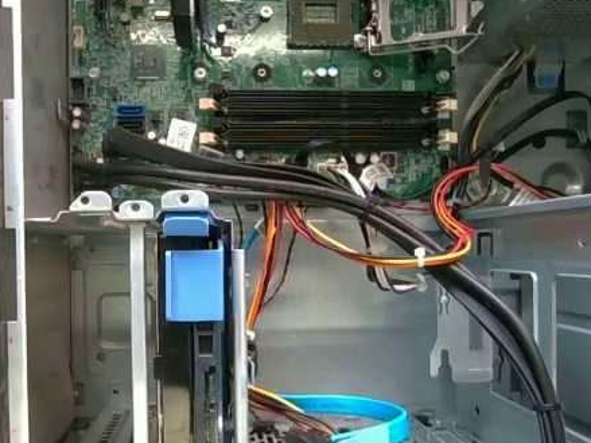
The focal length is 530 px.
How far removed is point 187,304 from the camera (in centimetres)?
19.2

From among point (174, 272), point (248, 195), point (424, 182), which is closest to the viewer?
point (174, 272)

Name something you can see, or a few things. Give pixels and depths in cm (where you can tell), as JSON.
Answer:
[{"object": "disk", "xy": [199, 331], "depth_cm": 19.7}, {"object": "blue flat cable", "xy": [388, 430]}]

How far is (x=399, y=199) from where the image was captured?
0.35 metres

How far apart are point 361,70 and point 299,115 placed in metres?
0.05

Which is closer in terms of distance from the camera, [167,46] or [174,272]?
[174,272]

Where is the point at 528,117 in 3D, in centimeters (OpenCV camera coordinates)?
(14.5, -6.4, 35.2)

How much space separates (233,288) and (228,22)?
8.13 inches

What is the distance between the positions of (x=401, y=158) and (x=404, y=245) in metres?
0.09

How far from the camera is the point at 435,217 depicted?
1.034 ft

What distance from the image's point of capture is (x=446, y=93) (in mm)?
356

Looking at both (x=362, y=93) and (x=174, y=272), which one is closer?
(x=174, y=272)

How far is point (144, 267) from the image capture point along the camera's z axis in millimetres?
195

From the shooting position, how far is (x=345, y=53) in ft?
1.17

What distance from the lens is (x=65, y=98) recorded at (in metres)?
0.32

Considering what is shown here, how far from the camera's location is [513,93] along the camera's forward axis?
377 millimetres

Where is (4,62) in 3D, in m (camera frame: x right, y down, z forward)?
(-0.100, -0.055, 0.176)

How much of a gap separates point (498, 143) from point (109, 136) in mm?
239
